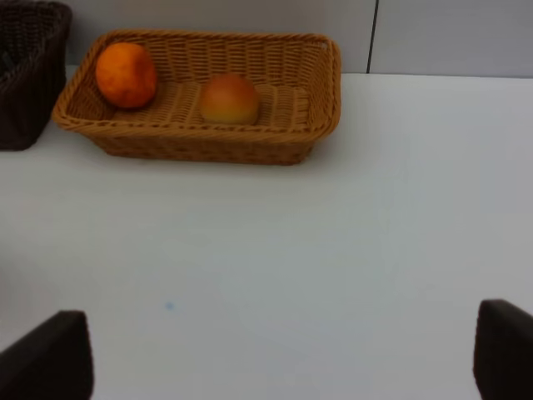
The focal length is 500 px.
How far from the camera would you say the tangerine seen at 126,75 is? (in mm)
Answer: around 564 mm
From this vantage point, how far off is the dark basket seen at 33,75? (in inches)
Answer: around 20.9 in
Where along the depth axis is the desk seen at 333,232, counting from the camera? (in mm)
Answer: around 478 mm
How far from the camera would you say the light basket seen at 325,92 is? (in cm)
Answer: around 54.8 cm
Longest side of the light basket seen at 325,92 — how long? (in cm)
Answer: around 29.4 cm
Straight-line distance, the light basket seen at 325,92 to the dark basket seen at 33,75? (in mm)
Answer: around 308 mm
